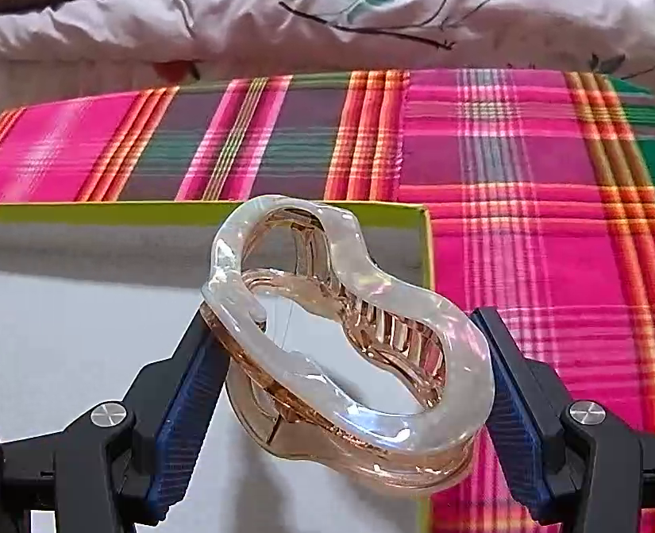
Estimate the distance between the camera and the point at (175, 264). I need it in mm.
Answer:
202mm
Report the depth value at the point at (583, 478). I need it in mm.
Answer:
65mm
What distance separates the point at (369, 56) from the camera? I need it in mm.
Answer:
476mm
